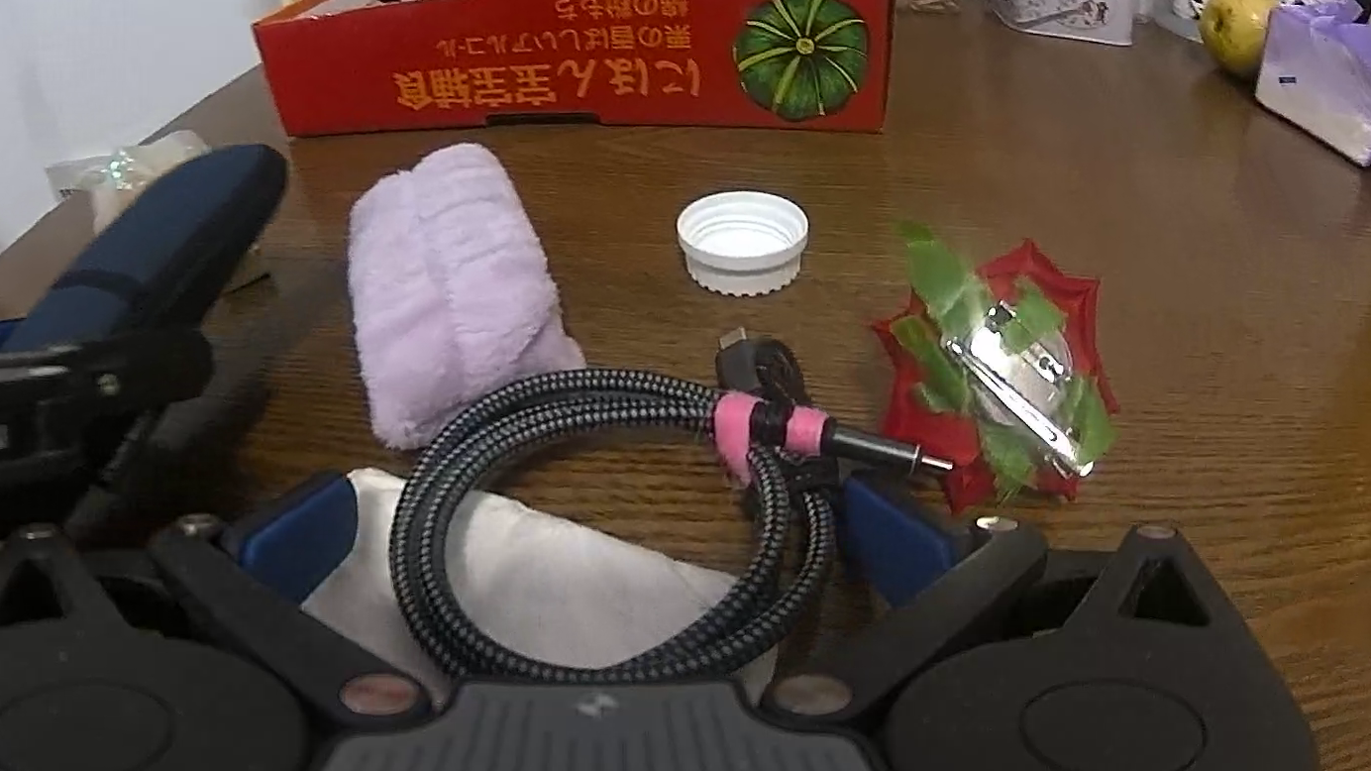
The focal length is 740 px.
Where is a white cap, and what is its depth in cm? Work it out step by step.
Position in the image: (741, 244)
Edges: (679, 243), (807, 243)
Size in the image = 807 - 679 = 128 px
Actual size: about 3.9 cm
Depth = focal length * actual size / size in the image = 740 * 3.9 / 128 = 22.5 cm
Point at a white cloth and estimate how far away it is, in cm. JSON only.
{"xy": [538, 581], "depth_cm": 14.0}
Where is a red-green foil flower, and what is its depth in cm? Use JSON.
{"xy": [1003, 363], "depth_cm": 13.9}
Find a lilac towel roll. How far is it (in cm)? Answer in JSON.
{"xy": [449, 283], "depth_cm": 18.2}
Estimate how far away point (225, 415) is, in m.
0.204
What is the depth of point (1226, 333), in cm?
17.6
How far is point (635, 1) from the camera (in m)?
0.293
